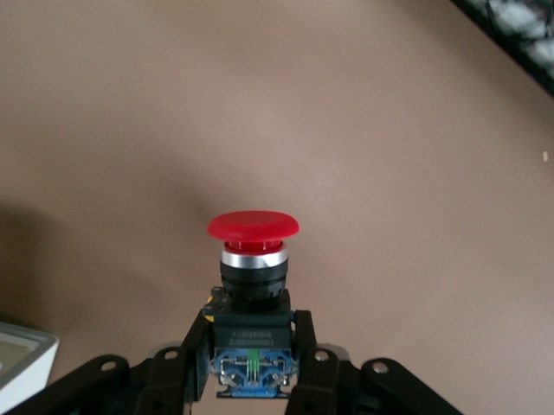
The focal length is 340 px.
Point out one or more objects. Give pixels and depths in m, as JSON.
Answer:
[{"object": "button", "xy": [253, 285], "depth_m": 0.137}]

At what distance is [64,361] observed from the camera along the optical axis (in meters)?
0.408

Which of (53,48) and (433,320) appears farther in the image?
(433,320)

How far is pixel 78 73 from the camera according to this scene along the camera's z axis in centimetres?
37.4

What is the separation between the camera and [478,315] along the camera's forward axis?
43.5cm

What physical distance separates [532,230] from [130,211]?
50.4 centimetres

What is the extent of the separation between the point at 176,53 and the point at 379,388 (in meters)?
0.390

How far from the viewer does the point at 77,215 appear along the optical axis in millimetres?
391

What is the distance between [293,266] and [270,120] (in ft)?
0.585

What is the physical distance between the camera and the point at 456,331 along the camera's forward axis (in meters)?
0.436

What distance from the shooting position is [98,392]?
9.9 cm

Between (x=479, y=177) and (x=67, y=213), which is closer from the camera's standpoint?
(x=67, y=213)

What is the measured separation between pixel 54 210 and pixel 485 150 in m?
0.524

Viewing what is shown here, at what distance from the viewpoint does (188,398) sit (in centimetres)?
11.1

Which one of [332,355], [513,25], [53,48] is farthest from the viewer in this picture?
[513,25]

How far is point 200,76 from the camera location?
15.05 inches

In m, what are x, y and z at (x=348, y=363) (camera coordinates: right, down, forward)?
(0.025, 0.056, 0.120)

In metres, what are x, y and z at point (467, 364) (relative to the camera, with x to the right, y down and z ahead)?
(0.250, 0.208, 0.442)
